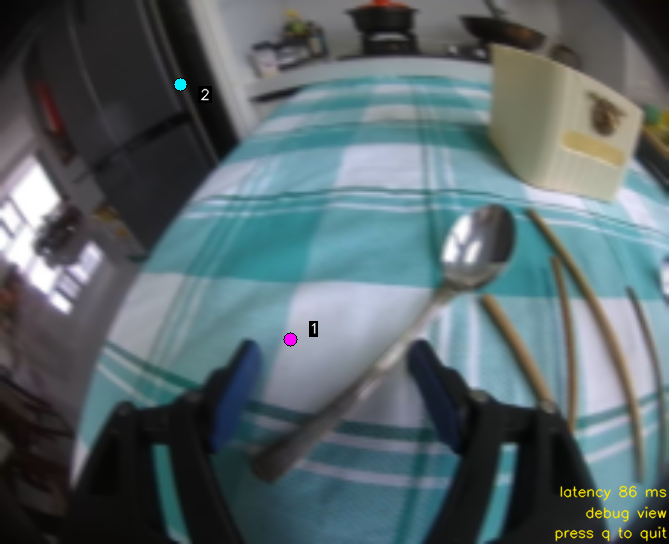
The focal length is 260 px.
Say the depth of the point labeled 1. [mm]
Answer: 134 mm.
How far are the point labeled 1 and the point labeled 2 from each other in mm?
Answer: 760 mm.
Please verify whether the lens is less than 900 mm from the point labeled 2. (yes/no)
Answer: Yes.
